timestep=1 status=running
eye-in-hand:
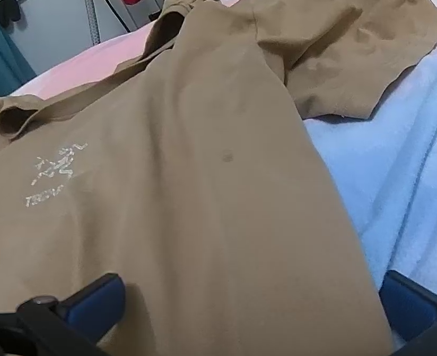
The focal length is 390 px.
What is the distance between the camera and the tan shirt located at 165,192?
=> About 19.4 centimeters.
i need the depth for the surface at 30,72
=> About 153.7 centimeters.
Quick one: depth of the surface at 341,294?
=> About 11.2 centimeters.
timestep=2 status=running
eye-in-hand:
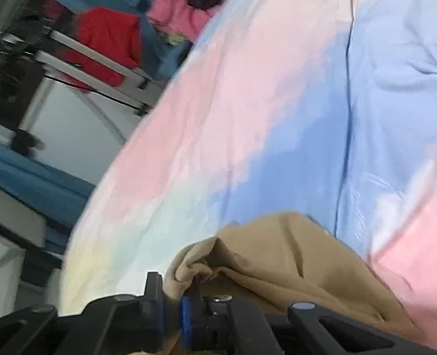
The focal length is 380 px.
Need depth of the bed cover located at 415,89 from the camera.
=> About 26.6 centimeters.
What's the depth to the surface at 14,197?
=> About 150.7 centimeters.
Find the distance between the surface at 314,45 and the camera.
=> About 40.1 centimeters.
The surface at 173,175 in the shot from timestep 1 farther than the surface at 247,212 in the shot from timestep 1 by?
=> About 4.0 centimeters.
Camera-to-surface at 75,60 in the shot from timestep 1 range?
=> About 47.6 centimeters.
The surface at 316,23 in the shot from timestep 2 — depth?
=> About 41.4 centimeters.
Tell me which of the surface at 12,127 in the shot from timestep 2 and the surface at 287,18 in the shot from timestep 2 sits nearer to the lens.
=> The surface at 287,18 in the shot from timestep 2.
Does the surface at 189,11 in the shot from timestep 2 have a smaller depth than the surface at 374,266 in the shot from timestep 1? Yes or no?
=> No.
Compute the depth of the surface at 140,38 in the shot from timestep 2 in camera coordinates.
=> About 127.4 centimeters.
